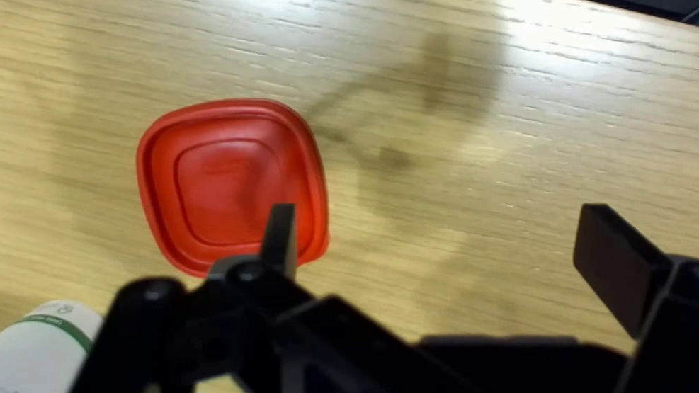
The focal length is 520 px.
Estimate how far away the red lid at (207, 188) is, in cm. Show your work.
True span ≈ 11.6 cm
Endpoints: (140, 197), (324, 175)
Apparent span = √((324 − 140)² + (197 − 175)²) = 185 px
Distance from the camera = focal length × true span / apparent span = 520 × 11.6 / 185 = 32.6 cm
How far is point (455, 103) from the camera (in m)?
0.300
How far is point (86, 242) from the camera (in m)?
0.347
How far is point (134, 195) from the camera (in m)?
0.334
